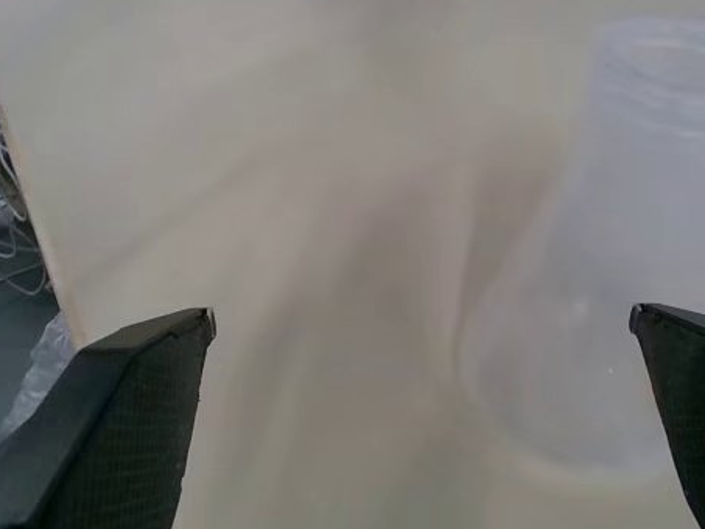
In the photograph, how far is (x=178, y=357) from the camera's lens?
0.087 meters

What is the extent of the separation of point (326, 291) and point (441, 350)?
0.196 ft

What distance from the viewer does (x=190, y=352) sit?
0.304ft

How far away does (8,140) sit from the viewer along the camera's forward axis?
39.9cm

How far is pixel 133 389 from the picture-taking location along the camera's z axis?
0.236ft

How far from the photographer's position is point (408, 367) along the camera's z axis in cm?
23.5

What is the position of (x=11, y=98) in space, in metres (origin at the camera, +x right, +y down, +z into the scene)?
(-0.233, -0.114, 0.440)

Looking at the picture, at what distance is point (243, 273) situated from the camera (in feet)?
0.937

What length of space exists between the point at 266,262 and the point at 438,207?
90 mm

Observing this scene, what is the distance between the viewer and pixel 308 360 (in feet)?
0.794

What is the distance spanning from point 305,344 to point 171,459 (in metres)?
0.167

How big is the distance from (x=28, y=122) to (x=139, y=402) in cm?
40.2

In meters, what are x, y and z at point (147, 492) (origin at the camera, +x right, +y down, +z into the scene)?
(-0.024, 0.027, 0.074)

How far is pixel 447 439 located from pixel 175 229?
7.08 inches

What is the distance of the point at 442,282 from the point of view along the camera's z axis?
270mm

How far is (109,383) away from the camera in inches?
2.72

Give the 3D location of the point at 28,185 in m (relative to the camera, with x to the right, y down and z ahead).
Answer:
(-0.181, -0.044, 0.358)
